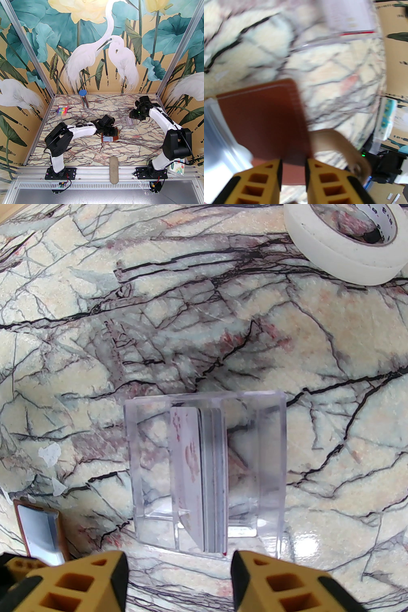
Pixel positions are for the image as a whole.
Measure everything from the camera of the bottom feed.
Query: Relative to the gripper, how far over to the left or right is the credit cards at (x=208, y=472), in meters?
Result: Right 0.012 meters
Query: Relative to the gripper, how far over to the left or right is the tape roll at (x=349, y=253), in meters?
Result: Right 0.114 meters
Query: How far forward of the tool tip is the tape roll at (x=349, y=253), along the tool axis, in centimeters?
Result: Approximately 11.0 centimeters
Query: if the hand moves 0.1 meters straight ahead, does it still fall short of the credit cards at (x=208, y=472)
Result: No
